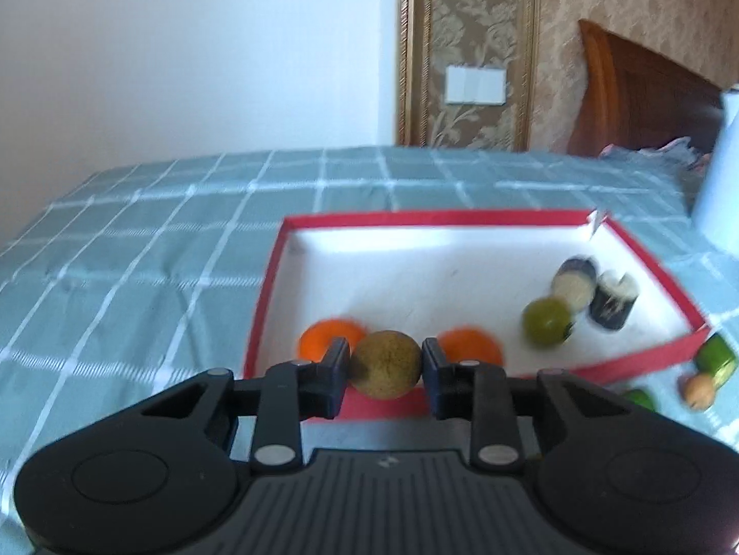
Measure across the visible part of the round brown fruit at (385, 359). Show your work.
Real size ≈ 2.6 cm
Edge pixels: (385, 331), (385, 399)
Size in pixels = 399 − 331 = 68 px
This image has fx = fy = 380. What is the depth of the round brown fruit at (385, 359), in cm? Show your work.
Distance from the camera = focal length × real size ÷ size in pixels = 380 × 2.6 ÷ 68 = 14.5 cm
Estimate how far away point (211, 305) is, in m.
0.266
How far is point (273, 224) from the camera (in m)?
0.386
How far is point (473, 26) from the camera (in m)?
0.772
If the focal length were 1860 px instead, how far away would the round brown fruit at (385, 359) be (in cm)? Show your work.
Distance from the camera = focal length × real size ÷ size in pixels = 1860 × 2.6 ÷ 68 = 71.1 cm
